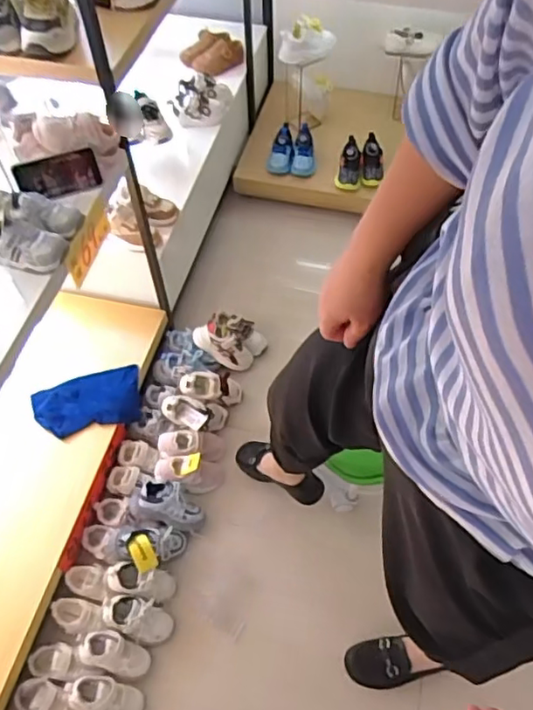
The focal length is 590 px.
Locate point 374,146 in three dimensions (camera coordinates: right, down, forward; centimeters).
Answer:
(33.7, -64.2, 186.9)

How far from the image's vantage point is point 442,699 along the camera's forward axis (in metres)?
1.114

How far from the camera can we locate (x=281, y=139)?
6.349 ft

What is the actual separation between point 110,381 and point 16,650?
60.8 cm

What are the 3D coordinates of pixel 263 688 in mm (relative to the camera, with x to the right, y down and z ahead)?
(-6, 685, 1162)

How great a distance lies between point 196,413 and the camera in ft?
4.609

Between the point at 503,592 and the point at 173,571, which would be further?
the point at 173,571

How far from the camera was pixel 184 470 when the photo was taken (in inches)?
52.20

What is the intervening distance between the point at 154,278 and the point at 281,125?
784 millimetres

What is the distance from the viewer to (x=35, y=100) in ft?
5.794

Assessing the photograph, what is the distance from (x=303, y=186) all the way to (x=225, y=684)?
1424 mm

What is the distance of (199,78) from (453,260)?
1.743m

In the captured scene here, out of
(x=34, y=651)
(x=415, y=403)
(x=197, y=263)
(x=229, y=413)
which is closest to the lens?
(x=415, y=403)

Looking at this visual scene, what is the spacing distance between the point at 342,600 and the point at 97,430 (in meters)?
0.677

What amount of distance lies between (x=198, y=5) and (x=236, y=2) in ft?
0.411

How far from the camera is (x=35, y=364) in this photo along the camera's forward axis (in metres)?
1.604

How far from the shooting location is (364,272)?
0.555 meters

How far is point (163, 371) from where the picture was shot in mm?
1531

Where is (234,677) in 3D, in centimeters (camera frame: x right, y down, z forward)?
(-6.5, 66.6, 117.3)

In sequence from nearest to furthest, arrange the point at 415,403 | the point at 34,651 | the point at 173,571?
the point at 415,403, the point at 34,651, the point at 173,571

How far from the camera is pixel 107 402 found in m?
1.391

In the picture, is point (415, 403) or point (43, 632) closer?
point (415, 403)
